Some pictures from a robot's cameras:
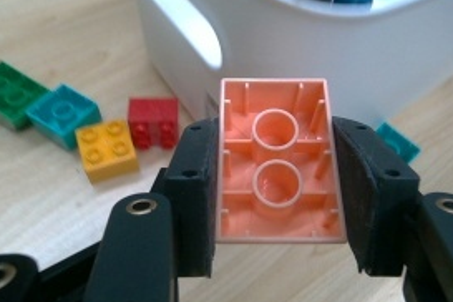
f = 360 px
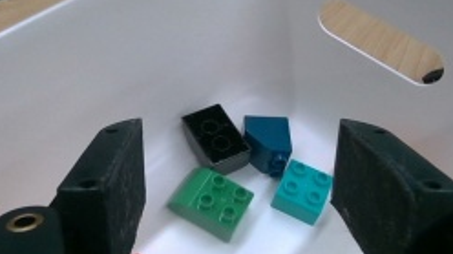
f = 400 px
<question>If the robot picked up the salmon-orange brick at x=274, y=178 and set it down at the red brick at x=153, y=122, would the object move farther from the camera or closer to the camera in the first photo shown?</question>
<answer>farther</answer>
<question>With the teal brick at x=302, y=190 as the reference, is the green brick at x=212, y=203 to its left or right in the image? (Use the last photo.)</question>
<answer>left</answer>
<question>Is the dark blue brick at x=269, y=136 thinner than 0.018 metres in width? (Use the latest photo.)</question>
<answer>no</answer>
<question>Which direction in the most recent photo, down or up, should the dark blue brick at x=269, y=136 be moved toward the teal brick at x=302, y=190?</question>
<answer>down</answer>
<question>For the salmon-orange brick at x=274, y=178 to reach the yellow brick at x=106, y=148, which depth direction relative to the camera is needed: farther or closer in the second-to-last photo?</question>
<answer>farther</answer>
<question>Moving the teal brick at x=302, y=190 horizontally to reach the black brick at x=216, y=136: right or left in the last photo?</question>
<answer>left</answer>
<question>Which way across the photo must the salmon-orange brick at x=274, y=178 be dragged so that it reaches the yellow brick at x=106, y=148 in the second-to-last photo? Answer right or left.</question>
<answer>left</answer>
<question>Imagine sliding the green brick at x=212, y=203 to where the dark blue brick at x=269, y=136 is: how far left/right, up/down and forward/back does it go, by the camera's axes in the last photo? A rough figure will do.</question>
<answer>right by 0.04 metres, then up by 0.04 metres, then forward by 0.02 metres</answer>
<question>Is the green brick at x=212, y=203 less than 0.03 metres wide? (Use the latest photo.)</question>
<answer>no</answer>
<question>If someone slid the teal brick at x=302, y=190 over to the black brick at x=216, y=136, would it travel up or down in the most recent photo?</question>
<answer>up</answer>
